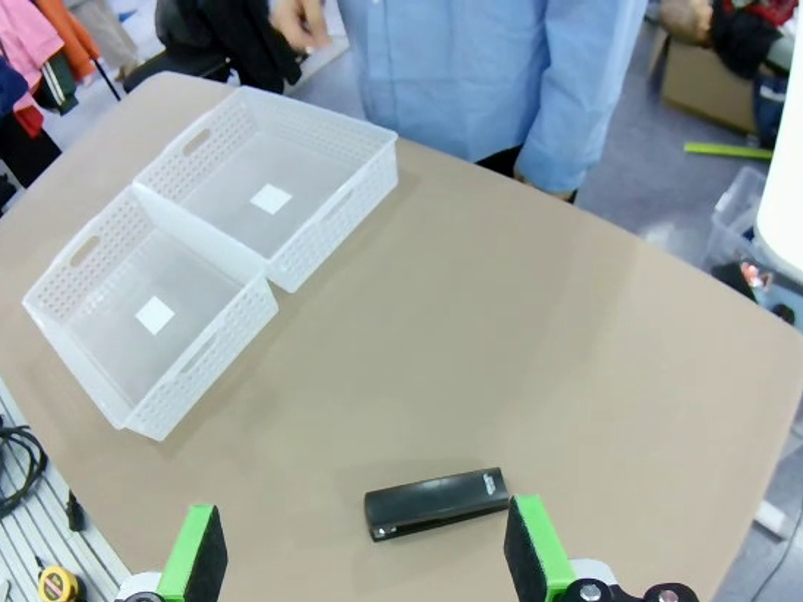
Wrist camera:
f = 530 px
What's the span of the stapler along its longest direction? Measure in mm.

Approximately 114 millimeters.

